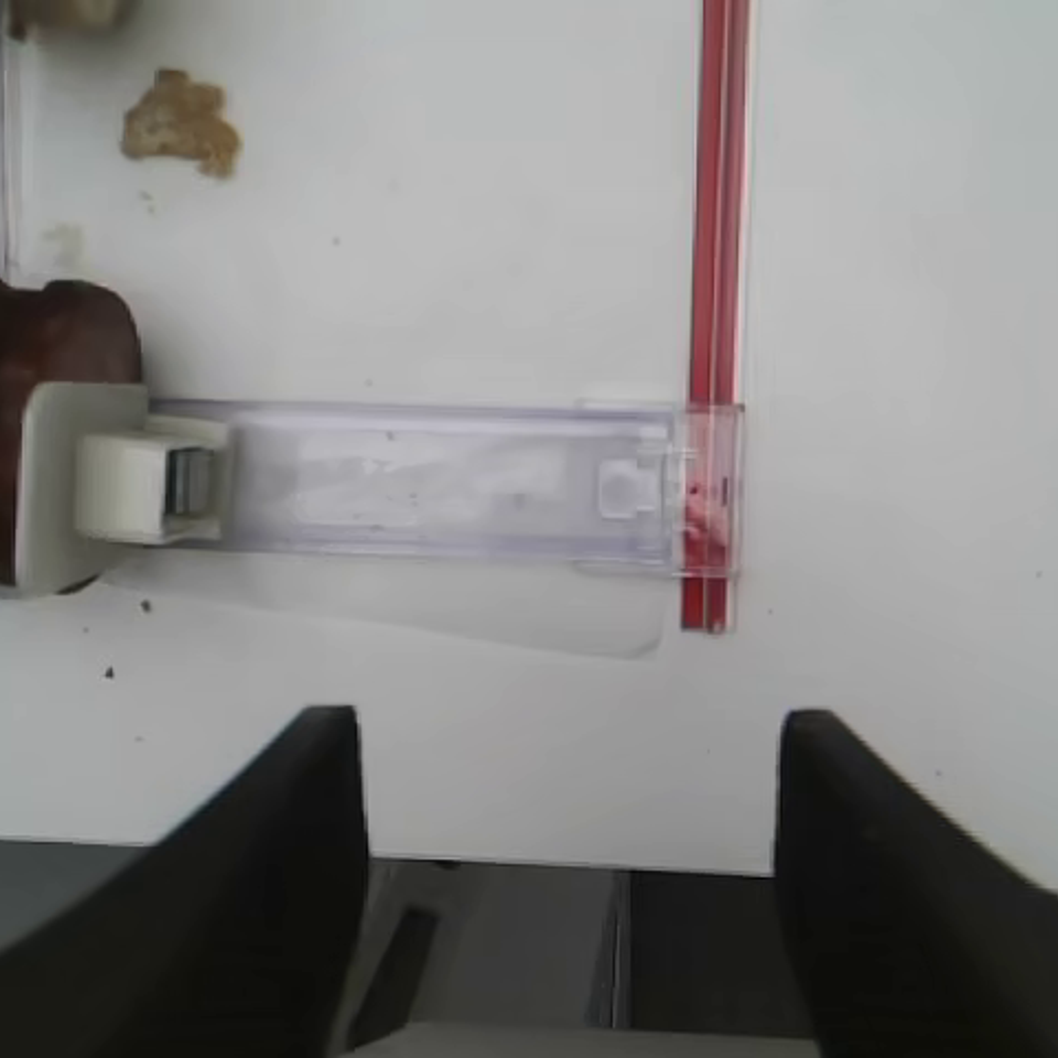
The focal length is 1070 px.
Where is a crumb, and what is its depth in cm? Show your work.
Pixel: (177, 120)
Endpoints: (131, 108), (236, 133)
Span in pixels = sqrt((236 - 131)^2 + (133 - 108)^2) = 108 px
Actual span ≈ 2.4 cm
Depth = focal length * actual span / span in pixels = 1070 * 2.4 / 108 = 23.8 cm
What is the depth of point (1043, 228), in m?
0.232
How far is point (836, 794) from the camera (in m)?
0.095
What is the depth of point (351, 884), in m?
0.112
